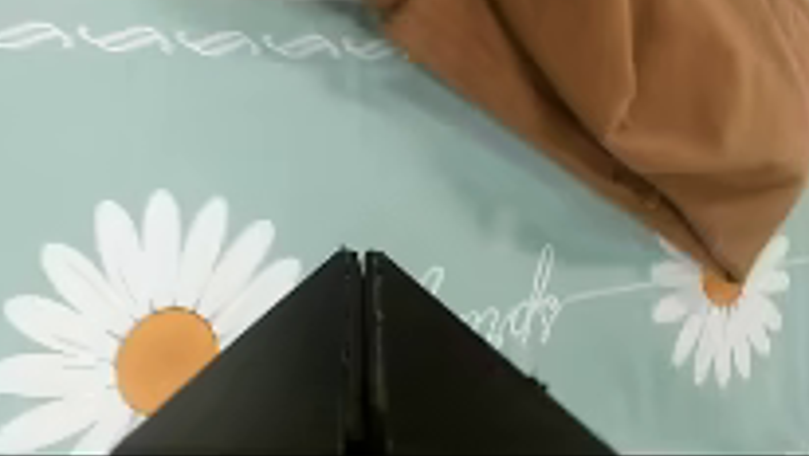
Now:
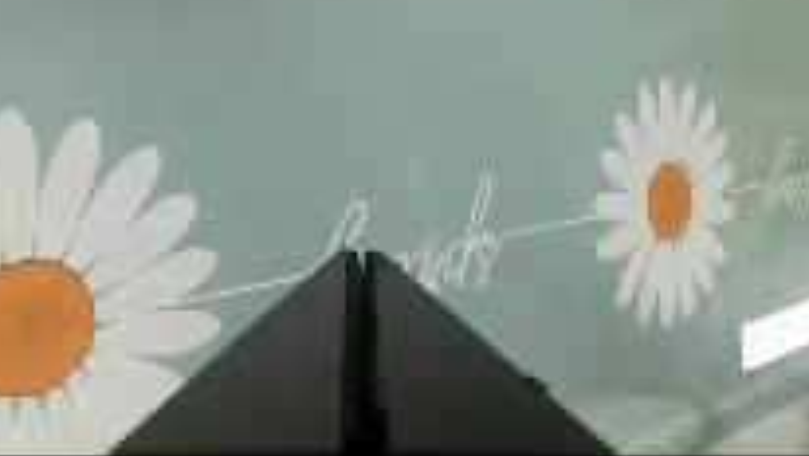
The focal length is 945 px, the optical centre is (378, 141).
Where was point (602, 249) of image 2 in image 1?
[658, 313]
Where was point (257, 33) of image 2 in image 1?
[353, 128]
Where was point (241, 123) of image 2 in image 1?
[339, 202]
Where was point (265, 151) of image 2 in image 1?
[358, 224]
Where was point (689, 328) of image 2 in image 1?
[745, 387]
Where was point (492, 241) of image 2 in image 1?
[555, 304]
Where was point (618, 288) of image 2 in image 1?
[673, 350]
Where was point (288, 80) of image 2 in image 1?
[378, 166]
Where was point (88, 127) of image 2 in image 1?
[220, 205]
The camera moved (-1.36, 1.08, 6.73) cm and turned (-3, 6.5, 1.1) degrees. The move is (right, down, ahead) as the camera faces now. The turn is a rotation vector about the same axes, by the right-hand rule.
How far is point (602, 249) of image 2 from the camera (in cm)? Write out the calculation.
Same point in image 1: (658, 313)
Lens distortion: small
With the camera's turn undone = (658, 313) rotated by (3, -6.5, -1.1) degrees = (546, 254)
Shift in x = 546 - 602 = -56 px
Pixels from centre = 546 - 378 = 168 px
Depth = (focal length · move right - pixels from centre · move ahead) / shift = (945 · (-1.36) - 168 · 6.73) / (-56) = (-1285.2 - 1130.64) / (-56) = -2415.84 / (-56) = 43.1 cm
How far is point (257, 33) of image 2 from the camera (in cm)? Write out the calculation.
Same point in image 1: (353, 128)
Lens distortion: small
With the camera's turn undone = (353, 128) rotated by (3, -6.5, -1.1) degrees = (244, 80)
Shift in y = 80 - 33 = 47 px
Pixels from centre = 80 - 141 = -61 px
Depth = (focal length · move down - pixels from centre · move ahead) / shift = (945 · 1.08 - (-61) · 6.73) / 47 = (1020.6 - (-410.53)) / 47 = 1431.13 / 47 = 30.4 cm
